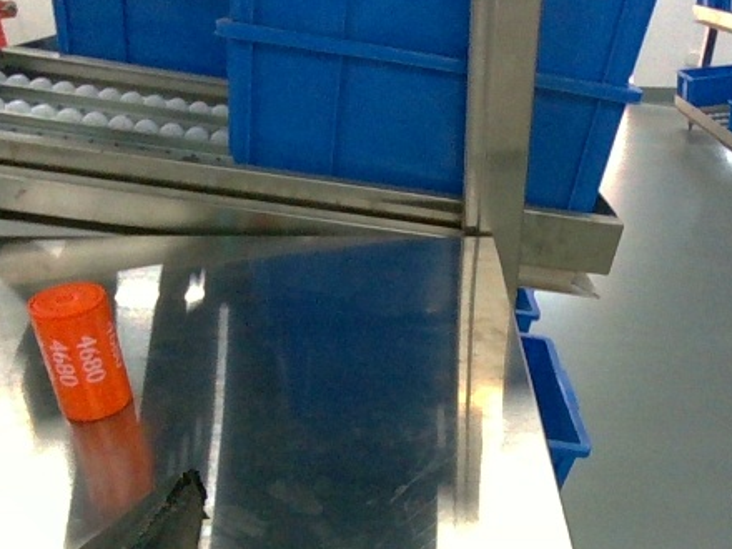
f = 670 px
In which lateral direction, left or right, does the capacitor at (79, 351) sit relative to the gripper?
Left
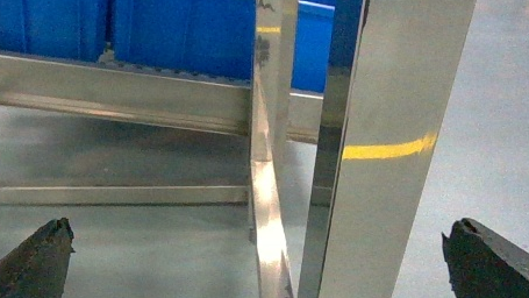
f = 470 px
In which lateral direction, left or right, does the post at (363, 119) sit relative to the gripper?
Right
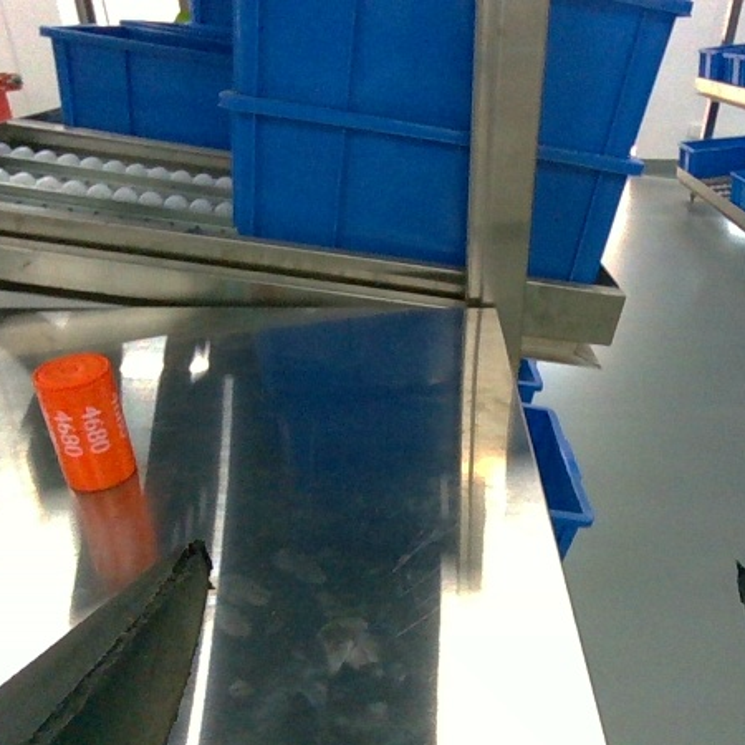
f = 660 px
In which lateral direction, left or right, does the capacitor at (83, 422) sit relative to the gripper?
Left
